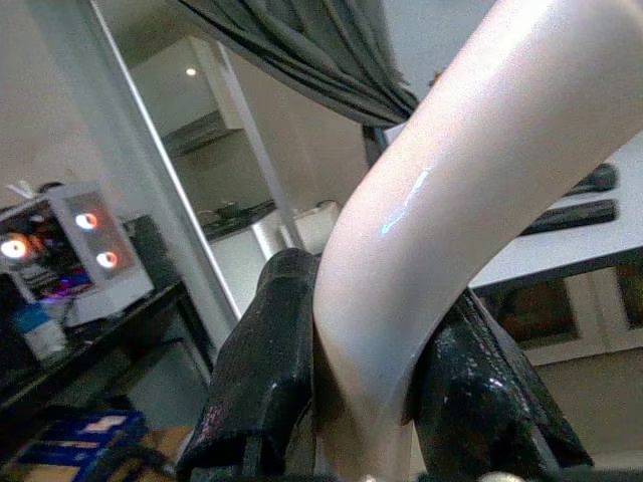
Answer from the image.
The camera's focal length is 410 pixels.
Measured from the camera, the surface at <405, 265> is 6 centimetres away.
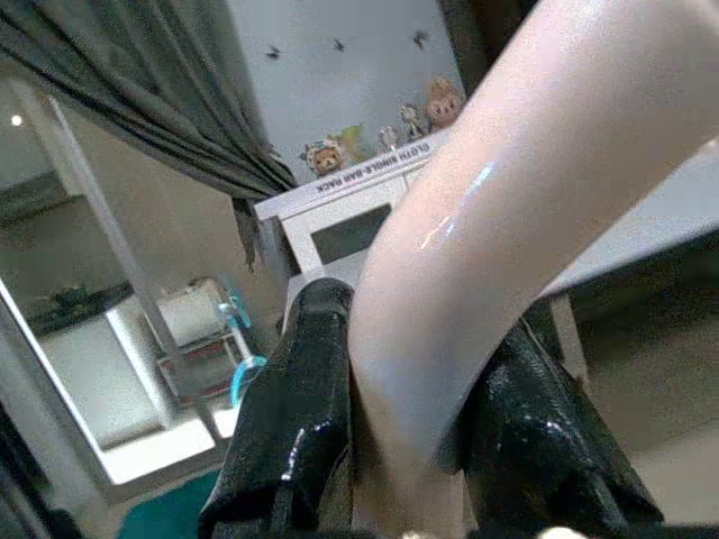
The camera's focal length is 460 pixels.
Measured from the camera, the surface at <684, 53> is 7 centimetres away.
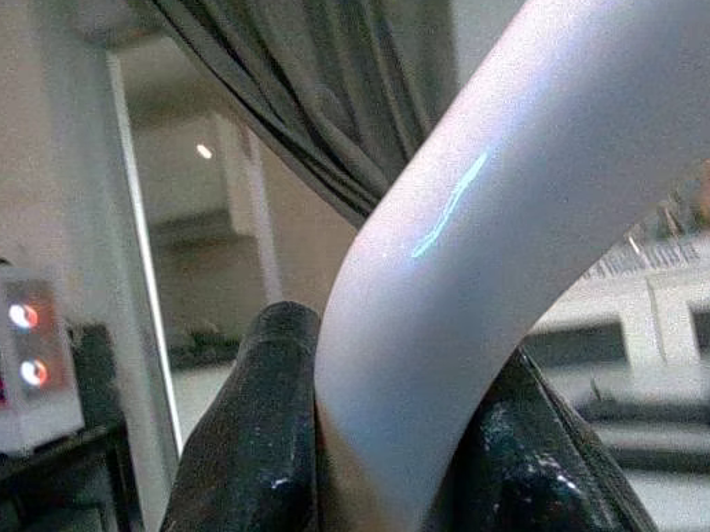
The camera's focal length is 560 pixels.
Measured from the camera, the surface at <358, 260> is 6 centimetres away.
